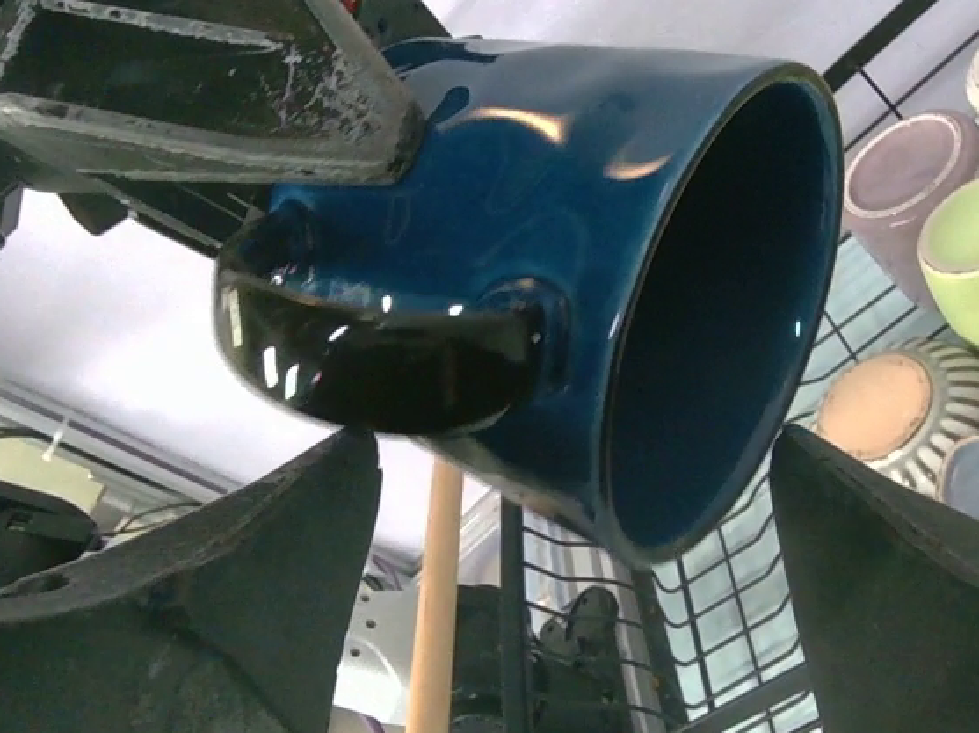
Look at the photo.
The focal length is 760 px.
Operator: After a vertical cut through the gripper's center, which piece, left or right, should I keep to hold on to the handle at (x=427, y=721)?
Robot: left
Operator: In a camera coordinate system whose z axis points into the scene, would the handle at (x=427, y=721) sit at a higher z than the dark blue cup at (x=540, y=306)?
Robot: yes
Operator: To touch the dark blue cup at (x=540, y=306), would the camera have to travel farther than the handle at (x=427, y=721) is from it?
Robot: no
